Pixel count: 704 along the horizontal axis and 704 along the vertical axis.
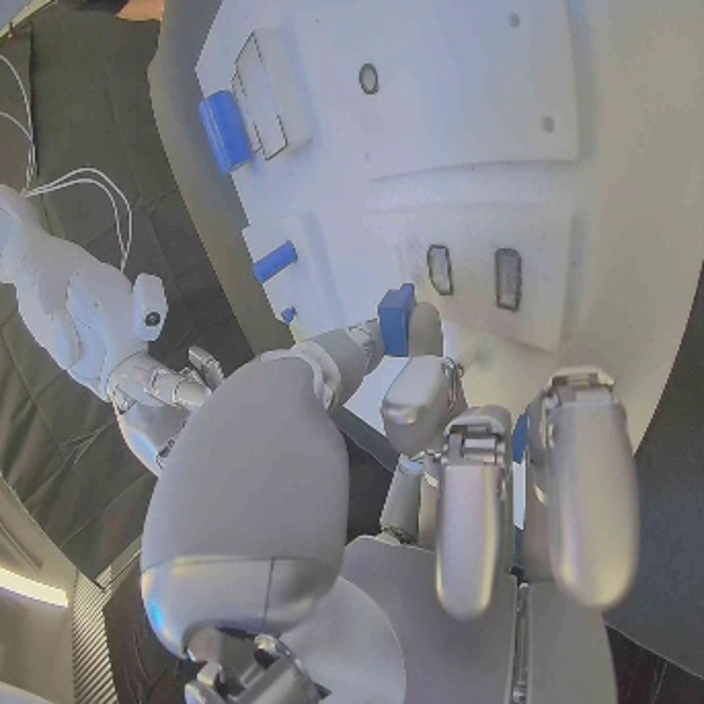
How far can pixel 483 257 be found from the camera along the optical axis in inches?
4.48

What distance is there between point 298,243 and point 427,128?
146 mm

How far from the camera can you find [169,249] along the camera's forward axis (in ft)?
2.988

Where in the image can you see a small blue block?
(397, 319)

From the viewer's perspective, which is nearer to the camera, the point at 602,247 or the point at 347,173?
the point at 602,247

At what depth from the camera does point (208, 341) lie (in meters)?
1.163

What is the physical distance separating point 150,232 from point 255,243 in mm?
868

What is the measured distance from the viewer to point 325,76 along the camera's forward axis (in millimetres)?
132

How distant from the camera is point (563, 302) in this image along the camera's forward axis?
0.306ft

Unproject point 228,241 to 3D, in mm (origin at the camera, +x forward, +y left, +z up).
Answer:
(426, 204, 149)

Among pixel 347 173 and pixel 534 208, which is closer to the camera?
pixel 534 208

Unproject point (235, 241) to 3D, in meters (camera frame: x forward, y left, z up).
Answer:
(0.406, 0.184, 0.141)

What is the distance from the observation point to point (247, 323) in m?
0.605

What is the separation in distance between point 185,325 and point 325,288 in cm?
106.6

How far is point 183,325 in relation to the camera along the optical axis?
1.053 m

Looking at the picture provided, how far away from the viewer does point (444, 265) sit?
13.2cm

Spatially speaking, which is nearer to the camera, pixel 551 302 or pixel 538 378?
pixel 551 302

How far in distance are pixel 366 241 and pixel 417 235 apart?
4.7 centimetres
